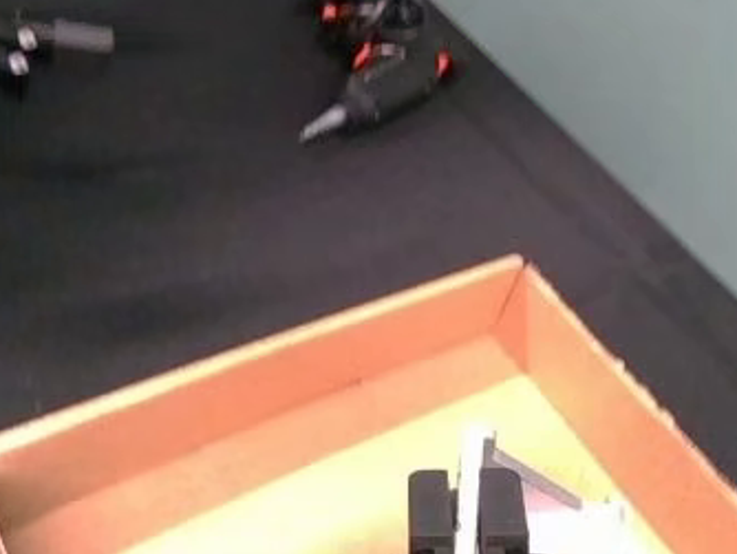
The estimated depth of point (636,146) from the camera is 0.787 m.
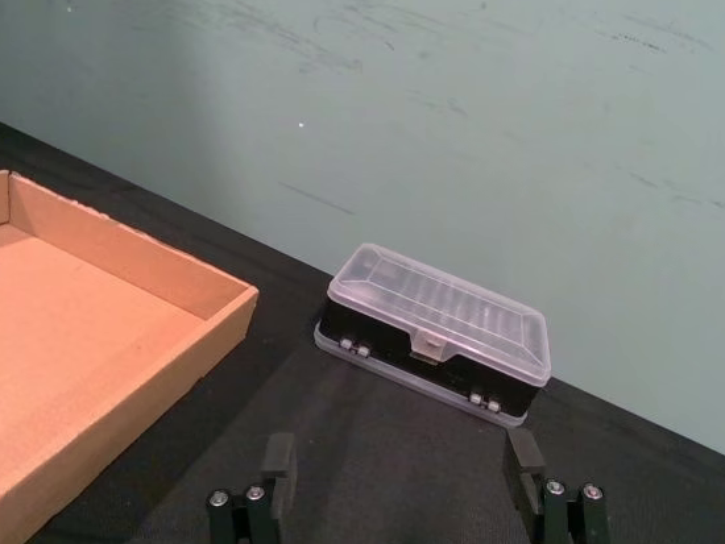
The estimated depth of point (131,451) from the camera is 0.244 m.
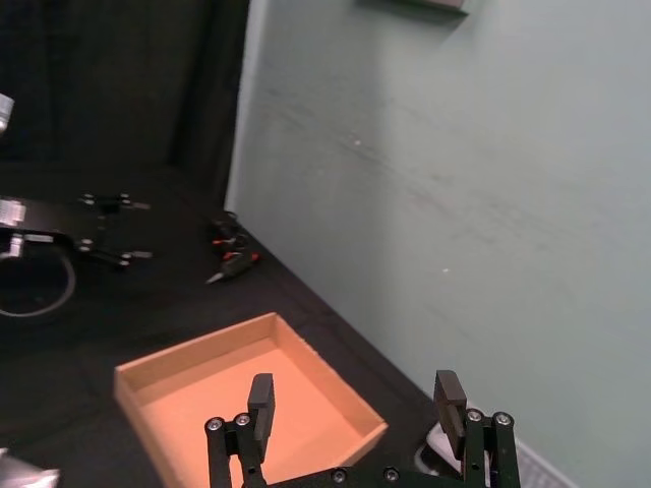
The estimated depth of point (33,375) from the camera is 0.395 m.
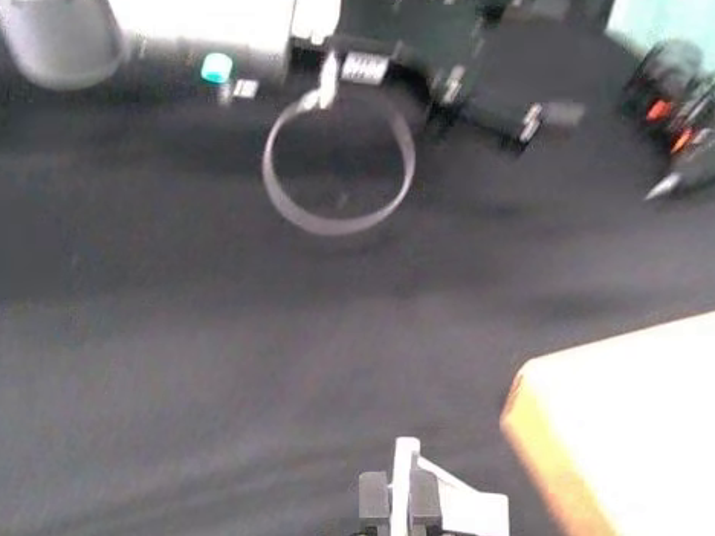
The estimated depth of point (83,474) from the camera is 0.246 m.
